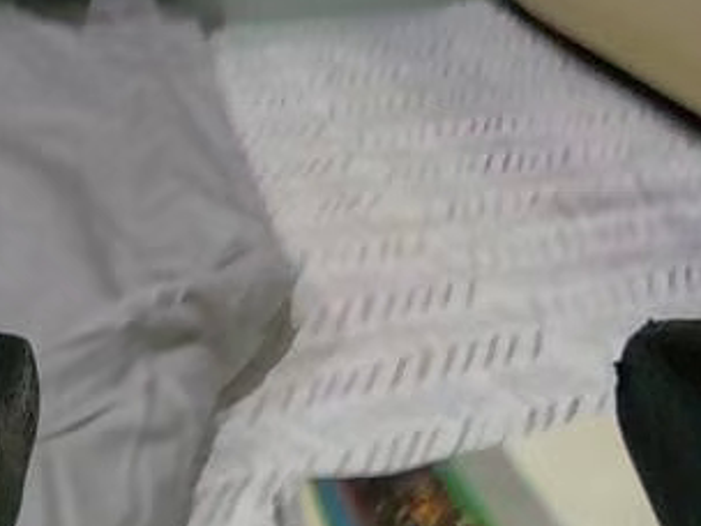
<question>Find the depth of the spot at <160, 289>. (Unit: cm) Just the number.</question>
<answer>52.3</answer>
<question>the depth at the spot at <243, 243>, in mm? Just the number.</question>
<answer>668</answer>
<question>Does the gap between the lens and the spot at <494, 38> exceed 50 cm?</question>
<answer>yes</answer>
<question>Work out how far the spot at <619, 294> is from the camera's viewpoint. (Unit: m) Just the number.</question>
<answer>0.675</answer>
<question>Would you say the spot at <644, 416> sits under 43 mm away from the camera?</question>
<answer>no</answer>
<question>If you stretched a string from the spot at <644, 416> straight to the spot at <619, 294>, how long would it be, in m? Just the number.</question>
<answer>0.595</answer>
